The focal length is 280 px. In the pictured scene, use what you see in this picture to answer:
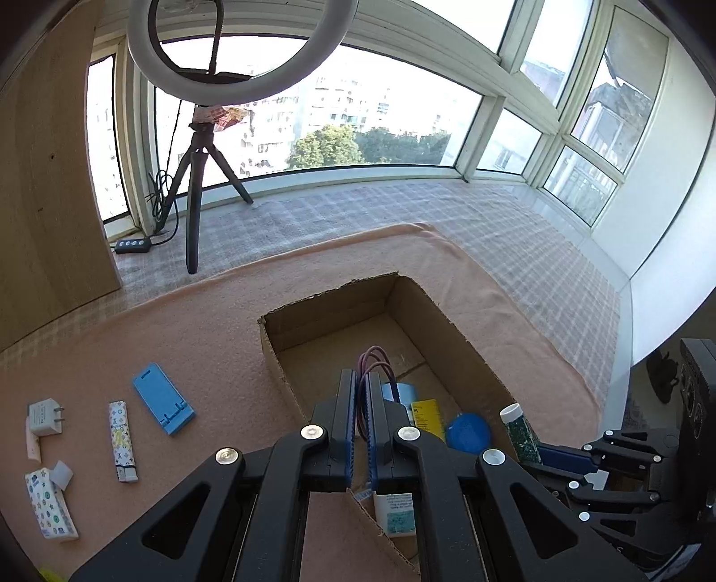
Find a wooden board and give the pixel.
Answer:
[44, 179]

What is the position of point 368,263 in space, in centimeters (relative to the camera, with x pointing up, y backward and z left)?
(6.2, -39.9, -1.3)

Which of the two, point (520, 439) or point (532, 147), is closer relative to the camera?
point (520, 439)

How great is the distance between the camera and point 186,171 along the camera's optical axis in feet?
1.05

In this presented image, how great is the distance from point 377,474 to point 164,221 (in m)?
0.45

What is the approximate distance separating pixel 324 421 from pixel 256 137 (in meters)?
0.51

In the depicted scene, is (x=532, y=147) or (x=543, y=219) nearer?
(x=543, y=219)

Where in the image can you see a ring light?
[241, 45]

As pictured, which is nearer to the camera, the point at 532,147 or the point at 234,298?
the point at 234,298

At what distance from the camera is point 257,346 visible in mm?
274

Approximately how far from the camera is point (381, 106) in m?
0.51

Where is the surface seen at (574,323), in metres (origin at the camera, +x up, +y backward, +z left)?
(-0.038, -0.448, -0.450)

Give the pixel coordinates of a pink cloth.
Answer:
[112, 340]

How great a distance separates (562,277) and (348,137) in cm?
61.9

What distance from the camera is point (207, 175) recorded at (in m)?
0.40

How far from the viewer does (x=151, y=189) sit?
0.29 metres

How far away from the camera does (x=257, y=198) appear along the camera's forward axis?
460 millimetres

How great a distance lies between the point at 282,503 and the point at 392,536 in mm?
180

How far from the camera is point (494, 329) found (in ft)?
1.22

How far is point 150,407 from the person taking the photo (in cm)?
19.4
